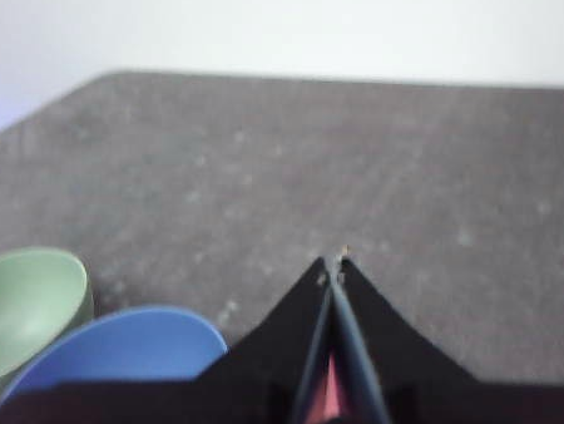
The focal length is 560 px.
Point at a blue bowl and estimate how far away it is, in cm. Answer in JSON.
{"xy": [144, 343], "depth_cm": 41.6}
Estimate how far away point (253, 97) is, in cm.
88.2
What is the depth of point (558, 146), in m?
0.643
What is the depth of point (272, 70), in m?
0.946
